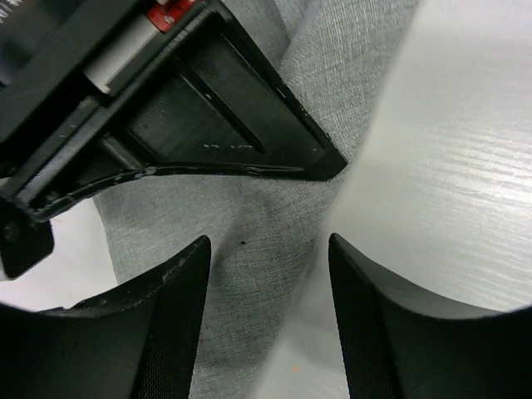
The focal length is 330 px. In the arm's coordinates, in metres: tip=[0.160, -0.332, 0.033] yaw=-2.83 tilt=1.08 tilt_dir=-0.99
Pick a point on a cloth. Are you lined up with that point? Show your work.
Cloth: pixel (331, 49)
Going straight down, the gripper lands at: (279, 241)
Gap right in the image ≈ 0.030 m
Gap up in the image ≈ 0.091 m
Image right, in the arm's axes = (cos(yaw), sin(yaw)) = (cos(-2.83), sin(-2.83)) = (-0.952, -0.307)
Image up, in the arm's axes = (-sin(yaw), cos(yaw)) = (0.307, -0.952)
Move = gap right × image right + gap up × image up = 0.030 × (-0.952, -0.307) + 0.091 × (0.307, -0.952) = (-0.001, -0.096) m
Target = tip + move = (0.160, -0.332) + (-0.001, -0.096) = (0.159, -0.428) m
Length of the move = √((-0.001)² + (-0.096)²) = 0.096 m
Lined up (within 0.02 m)? 0.096 ≥ 0.02, so no
